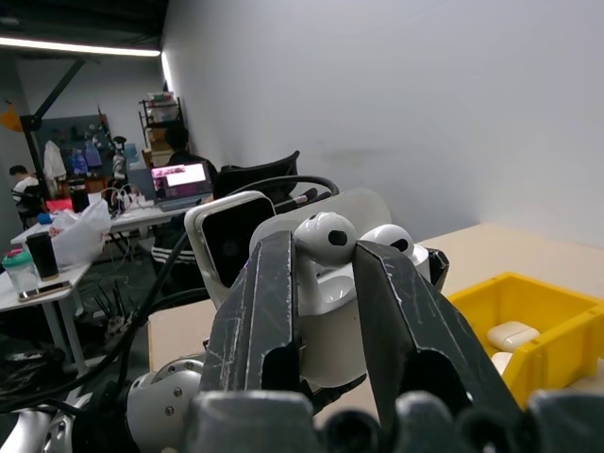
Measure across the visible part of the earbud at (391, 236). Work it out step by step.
Actual span ≈ 1.5 cm
Endpoints: (371, 230), (413, 244)
Span in pixels = √((413 − 371)² + (244 − 230)²) = 44 px
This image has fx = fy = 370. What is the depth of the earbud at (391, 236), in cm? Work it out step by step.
Depth = focal length × actual span ÷ span in pixels = 370 × 1.5 ÷ 44 = 12.6 cm
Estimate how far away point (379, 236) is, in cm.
12.3
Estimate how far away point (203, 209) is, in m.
0.194
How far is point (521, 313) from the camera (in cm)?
44.3
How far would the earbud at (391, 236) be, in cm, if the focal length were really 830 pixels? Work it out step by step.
Depth = focal length × actual span ÷ span in pixels = 830 × 1.5 ÷ 44 = 28.3 cm
